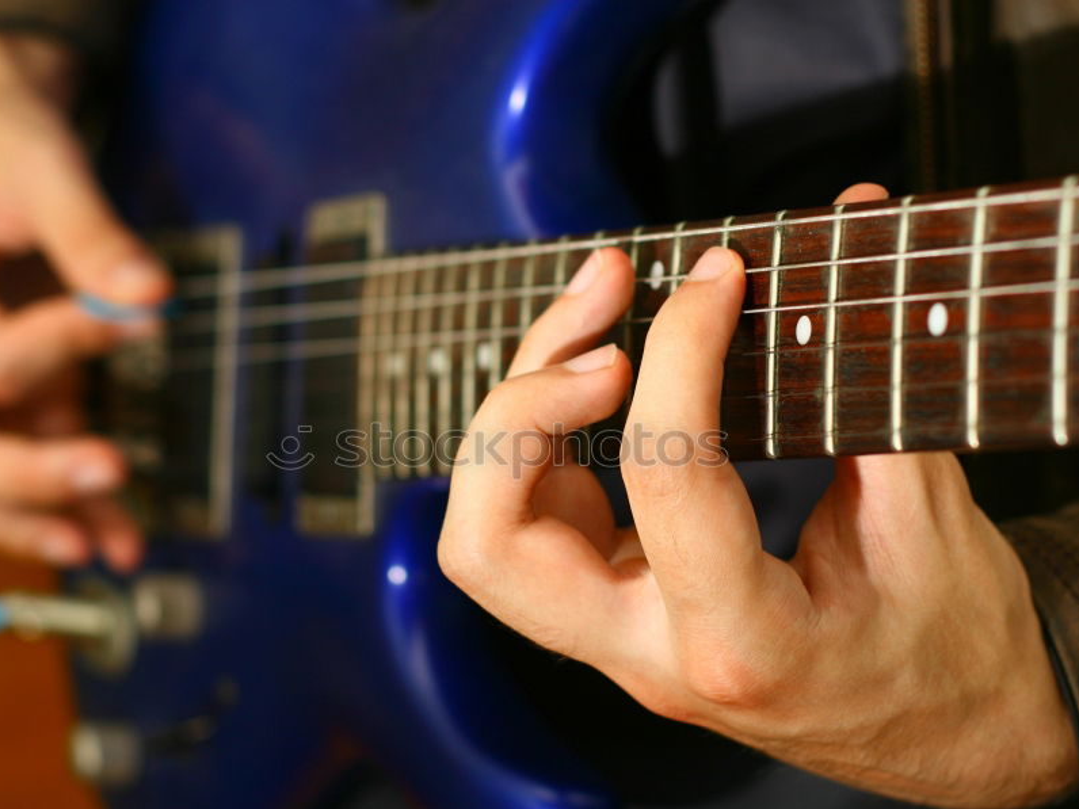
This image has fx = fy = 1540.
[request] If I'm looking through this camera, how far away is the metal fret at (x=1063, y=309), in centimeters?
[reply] 28.4 centimeters
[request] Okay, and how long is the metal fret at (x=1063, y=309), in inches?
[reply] 1.9 inches
